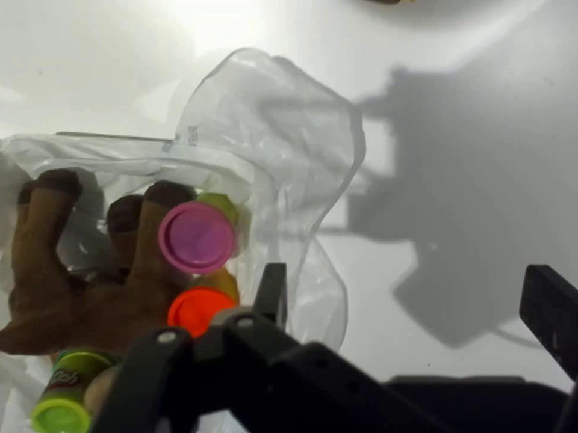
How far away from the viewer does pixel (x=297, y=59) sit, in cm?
30.9

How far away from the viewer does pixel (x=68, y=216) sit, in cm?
32.3

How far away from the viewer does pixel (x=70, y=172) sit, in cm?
32.4

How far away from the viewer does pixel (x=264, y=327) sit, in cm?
11.4

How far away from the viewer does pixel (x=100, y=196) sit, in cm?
34.5

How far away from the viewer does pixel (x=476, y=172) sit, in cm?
32.8

